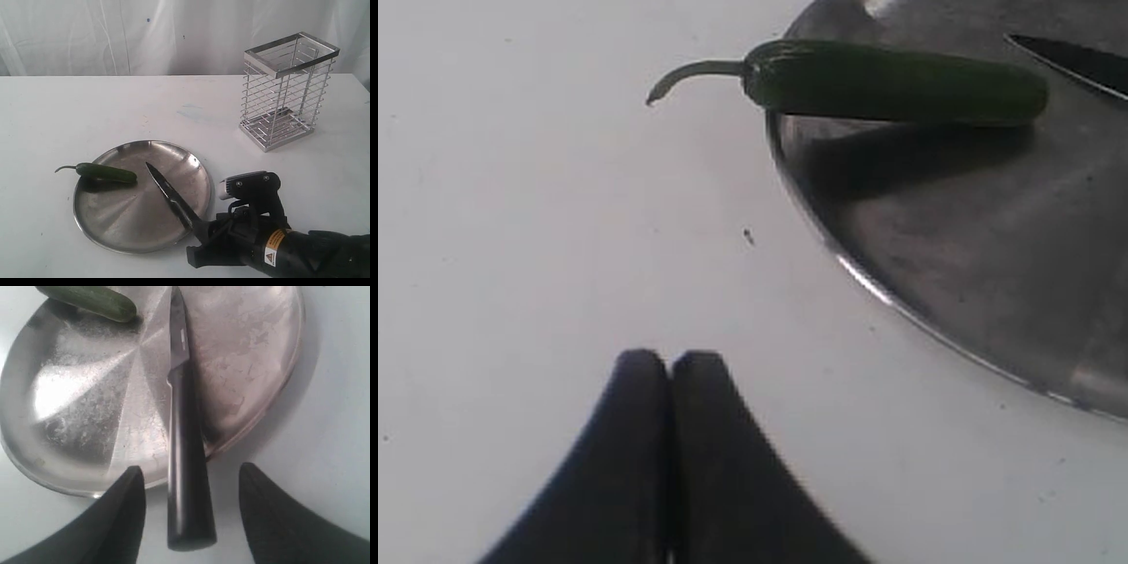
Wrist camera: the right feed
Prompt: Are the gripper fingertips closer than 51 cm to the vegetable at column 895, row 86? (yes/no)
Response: yes

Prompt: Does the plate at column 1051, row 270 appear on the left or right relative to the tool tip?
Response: Looks like right.

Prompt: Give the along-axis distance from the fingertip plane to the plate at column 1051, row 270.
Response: Around 16.2 cm to go.

